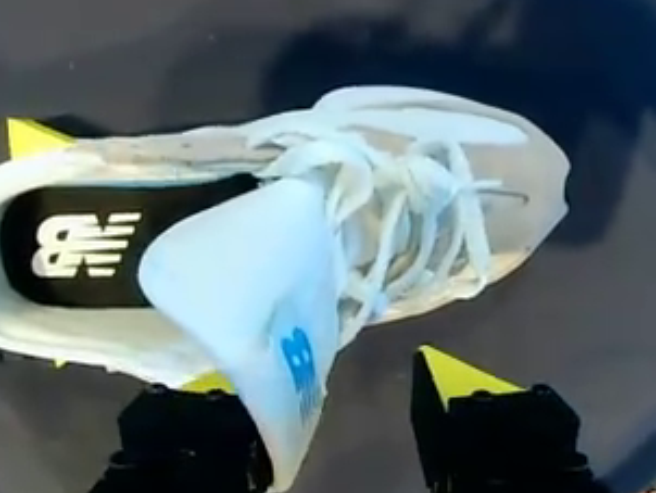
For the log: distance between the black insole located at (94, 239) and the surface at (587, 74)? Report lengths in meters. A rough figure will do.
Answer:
0.27
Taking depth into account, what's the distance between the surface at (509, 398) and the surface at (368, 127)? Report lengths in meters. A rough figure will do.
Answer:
0.10
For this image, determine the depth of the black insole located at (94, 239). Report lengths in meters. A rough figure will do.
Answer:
0.19
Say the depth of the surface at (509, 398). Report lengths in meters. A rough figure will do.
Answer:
0.10
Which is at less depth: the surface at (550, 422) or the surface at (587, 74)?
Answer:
surface at (550, 422)
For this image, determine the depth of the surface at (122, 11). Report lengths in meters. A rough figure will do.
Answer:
0.20
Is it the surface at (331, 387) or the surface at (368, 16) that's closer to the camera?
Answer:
surface at (368, 16)
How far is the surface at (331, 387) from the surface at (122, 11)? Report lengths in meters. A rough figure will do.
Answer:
0.24
